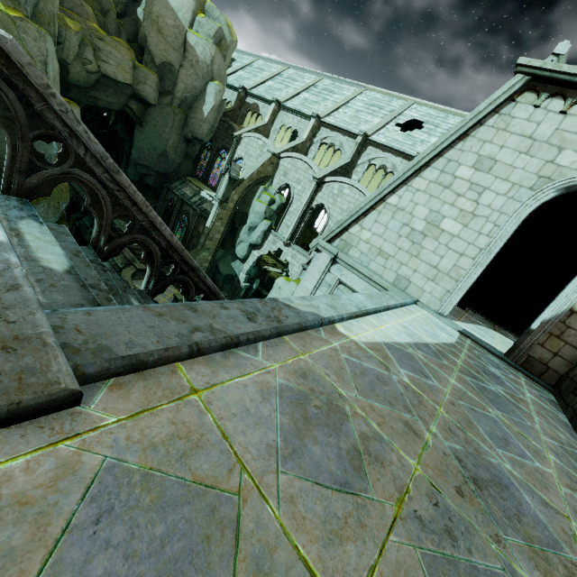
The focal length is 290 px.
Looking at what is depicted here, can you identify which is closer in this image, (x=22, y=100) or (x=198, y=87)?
(x=22, y=100)

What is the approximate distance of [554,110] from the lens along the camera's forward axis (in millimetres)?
6641

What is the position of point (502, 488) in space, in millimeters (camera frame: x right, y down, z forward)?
(1766, 1647, 2379)

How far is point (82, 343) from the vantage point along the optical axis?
154cm

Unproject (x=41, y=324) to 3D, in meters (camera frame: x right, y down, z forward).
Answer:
(-1.28, 0.18, 1.50)

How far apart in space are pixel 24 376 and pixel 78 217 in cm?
3864

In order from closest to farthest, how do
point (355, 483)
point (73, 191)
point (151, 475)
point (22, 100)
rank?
point (151, 475) → point (355, 483) → point (22, 100) → point (73, 191)

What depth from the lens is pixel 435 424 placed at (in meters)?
2.77

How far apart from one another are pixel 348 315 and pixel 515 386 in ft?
12.9

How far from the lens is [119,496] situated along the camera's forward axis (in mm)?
1117

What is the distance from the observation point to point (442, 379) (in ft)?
12.8

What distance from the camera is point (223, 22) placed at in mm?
27484

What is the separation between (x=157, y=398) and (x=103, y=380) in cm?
28

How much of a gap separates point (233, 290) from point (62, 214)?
17.5m

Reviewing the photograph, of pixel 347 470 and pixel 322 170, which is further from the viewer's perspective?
pixel 322 170

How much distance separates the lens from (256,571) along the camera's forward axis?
3.67ft

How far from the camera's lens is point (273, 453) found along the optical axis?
1.62 meters

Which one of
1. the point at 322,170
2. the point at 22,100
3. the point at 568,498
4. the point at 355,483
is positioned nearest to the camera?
the point at 355,483

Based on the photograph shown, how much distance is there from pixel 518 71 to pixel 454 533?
9413 mm

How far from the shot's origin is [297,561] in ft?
3.98

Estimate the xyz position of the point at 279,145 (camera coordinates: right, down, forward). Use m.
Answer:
(-0.96, -14.45, 29.17)

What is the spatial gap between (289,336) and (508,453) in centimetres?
255

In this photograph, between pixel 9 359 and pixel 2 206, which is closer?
pixel 9 359
